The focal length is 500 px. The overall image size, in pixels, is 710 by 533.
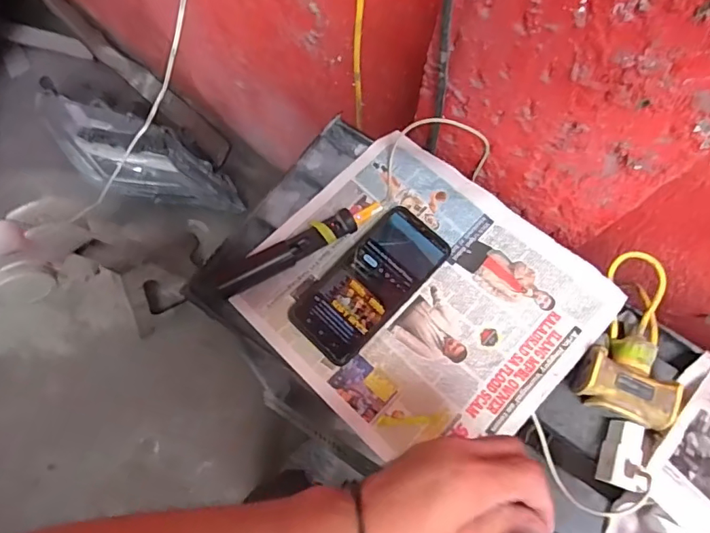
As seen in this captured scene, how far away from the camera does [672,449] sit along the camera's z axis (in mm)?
452

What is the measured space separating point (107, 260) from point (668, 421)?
1.107 metres

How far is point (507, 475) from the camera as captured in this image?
0.315m

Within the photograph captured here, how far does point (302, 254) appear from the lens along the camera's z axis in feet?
1.755

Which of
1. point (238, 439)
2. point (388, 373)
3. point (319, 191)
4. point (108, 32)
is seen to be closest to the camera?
point (388, 373)

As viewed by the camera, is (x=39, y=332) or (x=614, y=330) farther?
(x=39, y=332)

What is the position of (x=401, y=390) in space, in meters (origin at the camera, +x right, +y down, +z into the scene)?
(0.047, 0.124, 0.498)

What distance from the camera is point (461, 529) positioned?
305mm

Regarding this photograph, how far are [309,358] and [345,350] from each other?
37 mm

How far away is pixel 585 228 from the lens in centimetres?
55.8

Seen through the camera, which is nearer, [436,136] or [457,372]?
[457,372]

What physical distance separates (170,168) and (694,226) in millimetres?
1327

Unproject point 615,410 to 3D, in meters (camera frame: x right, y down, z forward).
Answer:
(0.242, 0.134, 0.464)

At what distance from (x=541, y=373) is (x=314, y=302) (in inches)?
9.36

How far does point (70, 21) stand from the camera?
1569 mm

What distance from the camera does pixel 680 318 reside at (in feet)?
2.246

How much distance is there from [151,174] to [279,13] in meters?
0.838

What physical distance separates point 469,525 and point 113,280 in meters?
1.436

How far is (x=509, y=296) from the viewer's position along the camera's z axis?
52.3cm

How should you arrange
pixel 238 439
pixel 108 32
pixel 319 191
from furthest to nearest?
1. pixel 108 32
2. pixel 238 439
3. pixel 319 191

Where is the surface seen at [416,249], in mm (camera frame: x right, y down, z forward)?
(66, -19, 535)

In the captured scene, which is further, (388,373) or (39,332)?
(39,332)

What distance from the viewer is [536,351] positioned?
1.655 ft
